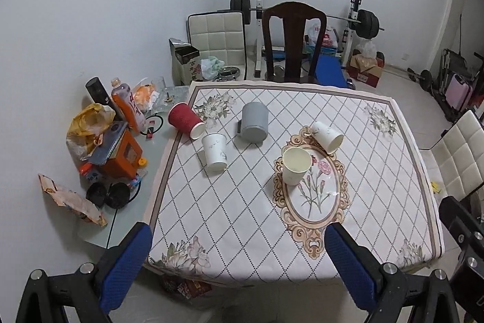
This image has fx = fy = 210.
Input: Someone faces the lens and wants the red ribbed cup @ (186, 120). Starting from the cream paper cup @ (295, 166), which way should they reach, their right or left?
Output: Right
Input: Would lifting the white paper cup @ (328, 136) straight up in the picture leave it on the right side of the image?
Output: Yes
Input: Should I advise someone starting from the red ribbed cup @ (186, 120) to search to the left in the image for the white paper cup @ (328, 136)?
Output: No
